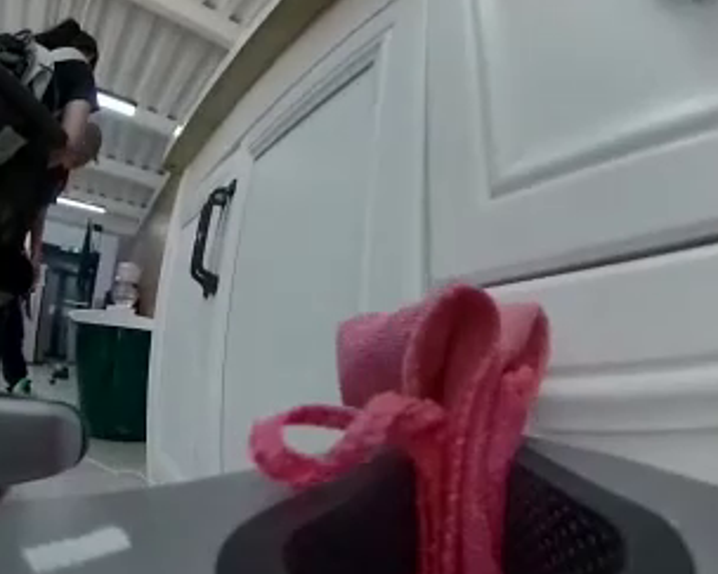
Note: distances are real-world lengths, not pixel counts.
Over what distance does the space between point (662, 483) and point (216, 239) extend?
42.1 cm

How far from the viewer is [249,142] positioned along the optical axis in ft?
1.26

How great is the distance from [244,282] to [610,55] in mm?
304

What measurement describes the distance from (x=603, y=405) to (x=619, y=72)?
0.12 m

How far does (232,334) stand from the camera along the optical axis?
32.1cm

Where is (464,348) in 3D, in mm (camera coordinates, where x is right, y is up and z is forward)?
(27, -17, 91)

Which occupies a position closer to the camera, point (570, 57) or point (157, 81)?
point (570, 57)

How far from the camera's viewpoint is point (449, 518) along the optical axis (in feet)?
0.27

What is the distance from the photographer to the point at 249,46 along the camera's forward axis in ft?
1.26

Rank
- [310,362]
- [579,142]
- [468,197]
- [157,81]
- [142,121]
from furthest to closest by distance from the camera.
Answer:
[142,121]
[157,81]
[310,362]
[468,197]
[579,142]

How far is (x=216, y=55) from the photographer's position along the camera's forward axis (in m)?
2.80

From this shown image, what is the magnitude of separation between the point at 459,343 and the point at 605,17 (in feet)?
0.45

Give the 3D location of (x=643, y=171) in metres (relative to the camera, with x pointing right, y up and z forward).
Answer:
(0.083, 0.034, 0.080)

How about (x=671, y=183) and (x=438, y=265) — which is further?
(x=438, y=265)

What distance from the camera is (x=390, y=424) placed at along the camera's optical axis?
82mm

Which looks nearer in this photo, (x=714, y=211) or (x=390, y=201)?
(x=714, y=211)

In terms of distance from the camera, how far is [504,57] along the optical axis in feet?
0.43

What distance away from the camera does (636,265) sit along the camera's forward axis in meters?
0.08

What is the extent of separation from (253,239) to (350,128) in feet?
0.46

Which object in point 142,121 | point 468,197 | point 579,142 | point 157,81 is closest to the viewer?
point 579,142

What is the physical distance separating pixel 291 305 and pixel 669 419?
0.698 ft

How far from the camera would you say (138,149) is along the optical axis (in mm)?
4091

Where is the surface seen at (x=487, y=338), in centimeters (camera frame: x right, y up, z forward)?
(3.3, -1.4, 8.9)
